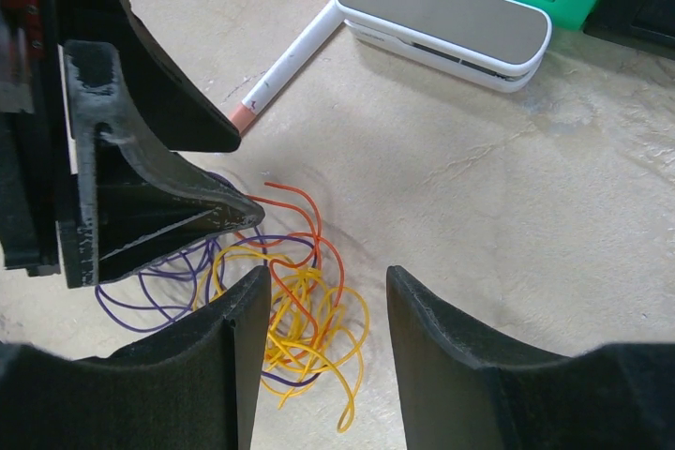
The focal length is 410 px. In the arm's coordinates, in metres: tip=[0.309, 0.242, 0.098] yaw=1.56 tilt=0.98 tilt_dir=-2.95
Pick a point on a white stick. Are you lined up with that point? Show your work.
White stick: at (322, 27)
Where the gripper would land if it went straight down: (374, 266)
Offset right in the image ≈ -0.025 m
Offset up in the image ≈ 0.138 m
Image right, in the arm's axes = (cos(yaw), sin(yaw)) = (cos(1.56), sin(1.56)) = (0.011, 1.000)
Image up, in the arm's axes = (-sin(yaw), cos(yaw)) = (-1.000, 0.011)
Move = offset right * image right + offset up * image up = -0.025 * (0.011, 1.000) + 0.138 * (-1.000, 0.011) = (-0.138, -0.023) m
Goal = tip + move = (0.309, 0.242) + (-0.138, -0.023) = (0.171, 0.219) m
Length of the move = sqrt((-0.138)^2 + (-0.023)^2) = 0.140 m
Lined up (within 0.02 m)? 0.140 >= 0.02, so no
